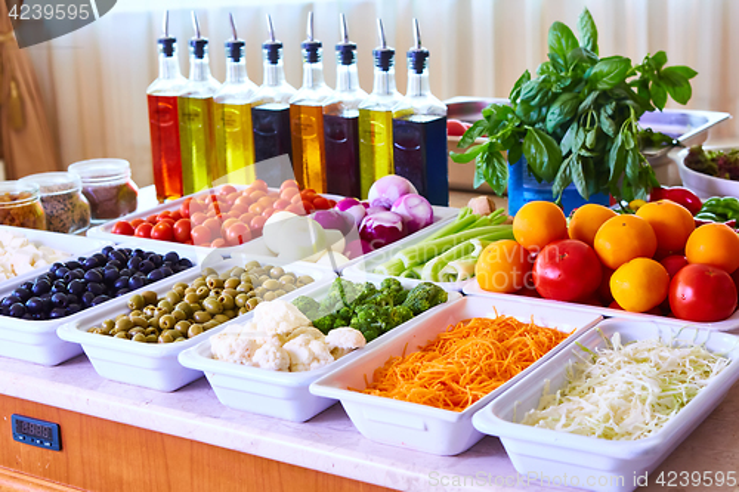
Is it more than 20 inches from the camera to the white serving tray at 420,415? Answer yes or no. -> Yes.
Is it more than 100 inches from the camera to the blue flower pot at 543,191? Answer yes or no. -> No.
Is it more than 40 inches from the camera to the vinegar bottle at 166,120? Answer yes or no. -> Yes.
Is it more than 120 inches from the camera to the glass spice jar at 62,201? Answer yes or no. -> No.
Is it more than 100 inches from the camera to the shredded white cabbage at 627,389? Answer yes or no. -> No.
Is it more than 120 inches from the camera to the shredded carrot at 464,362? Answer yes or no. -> No.
